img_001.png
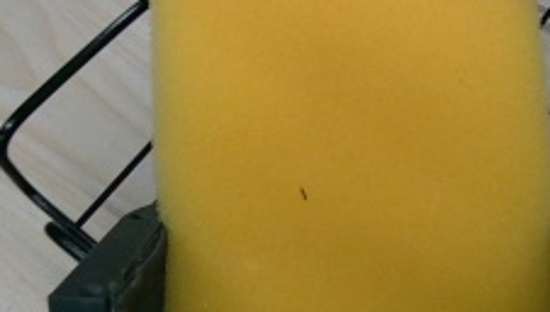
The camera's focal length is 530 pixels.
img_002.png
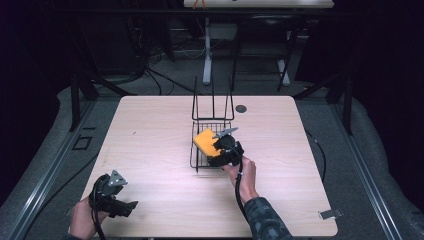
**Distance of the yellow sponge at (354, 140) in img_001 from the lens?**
87 millimeters

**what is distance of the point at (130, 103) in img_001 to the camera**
204 millimeters

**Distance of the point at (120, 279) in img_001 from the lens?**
71 millimeters

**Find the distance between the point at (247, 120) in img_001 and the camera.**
89 millimeters

